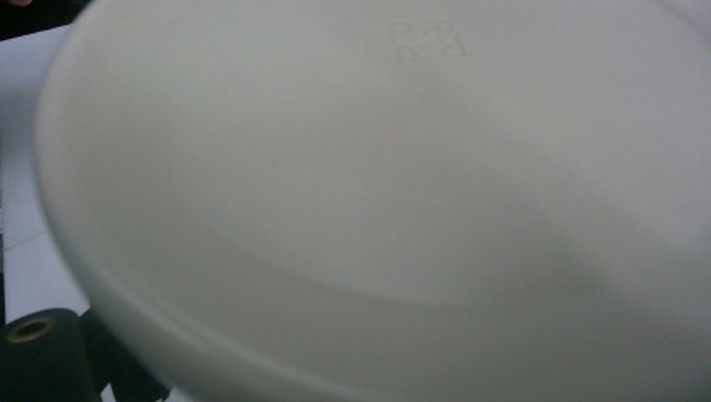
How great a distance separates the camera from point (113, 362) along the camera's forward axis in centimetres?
6.2

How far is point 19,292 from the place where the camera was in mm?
186

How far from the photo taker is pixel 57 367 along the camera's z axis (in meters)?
0.05

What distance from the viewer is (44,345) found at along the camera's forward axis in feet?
0.18

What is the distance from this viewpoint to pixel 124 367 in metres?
0.06

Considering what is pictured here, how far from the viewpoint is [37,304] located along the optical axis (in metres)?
0.18

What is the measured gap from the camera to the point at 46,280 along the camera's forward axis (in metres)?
0.19
